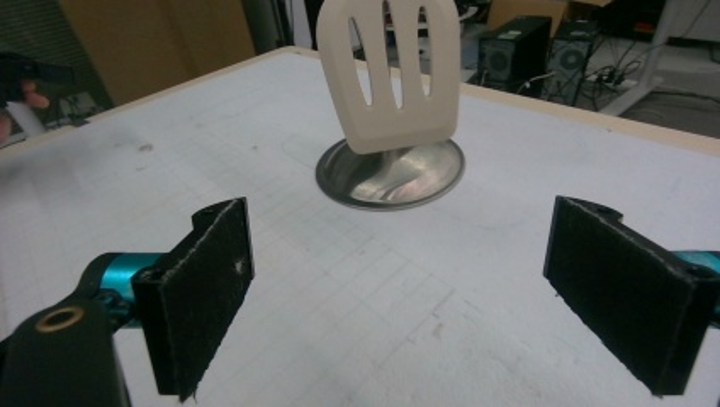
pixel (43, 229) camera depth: 14 inches
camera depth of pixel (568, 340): 8 inches
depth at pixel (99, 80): 80 inches
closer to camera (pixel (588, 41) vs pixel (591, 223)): Pixel (591, 223)
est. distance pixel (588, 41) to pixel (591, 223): 68 inches
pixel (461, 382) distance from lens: 8 inches
